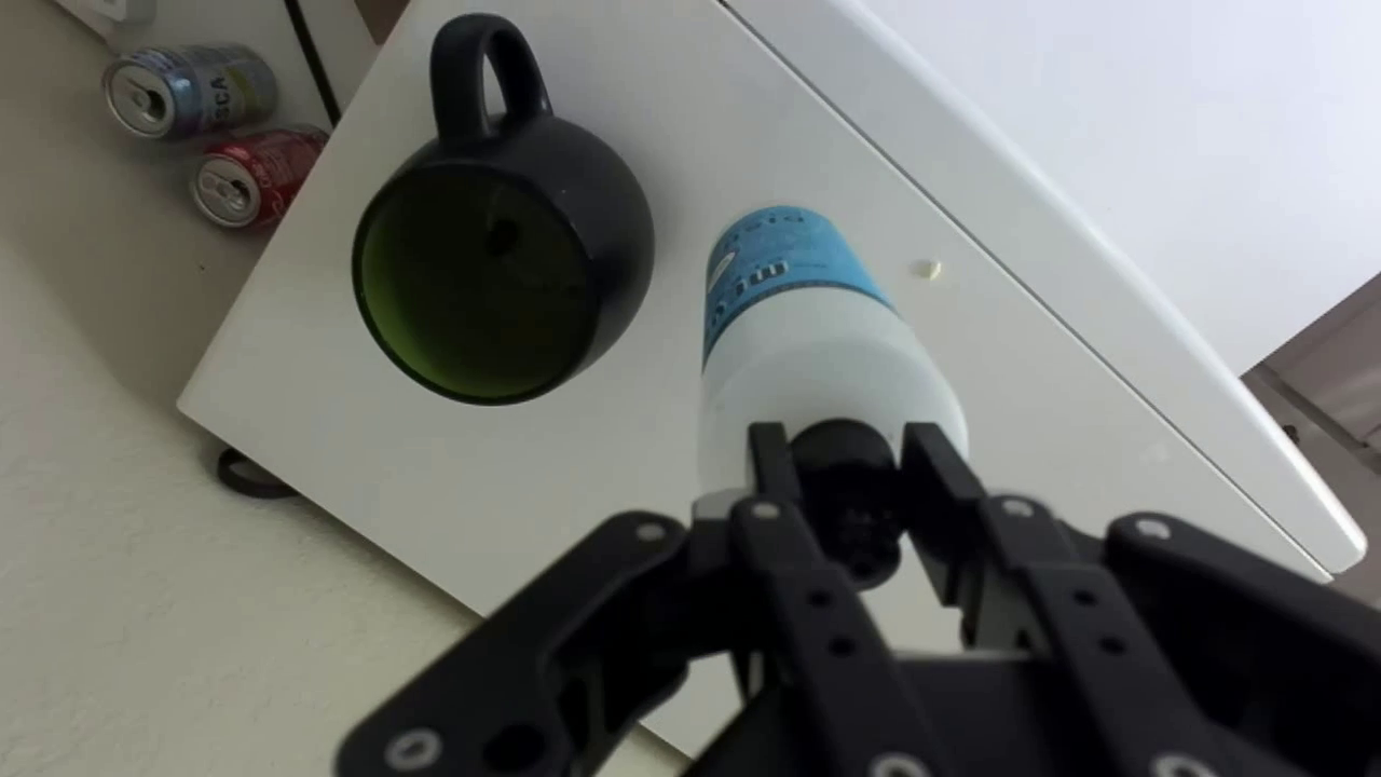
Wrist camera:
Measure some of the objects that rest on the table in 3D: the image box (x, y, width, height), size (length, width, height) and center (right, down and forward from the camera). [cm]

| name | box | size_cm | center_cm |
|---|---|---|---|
| black mug | [352, 14, 302, 391] | [11.2, 9.6, 10.4] | [-7.3, -6.8, 31.4] |

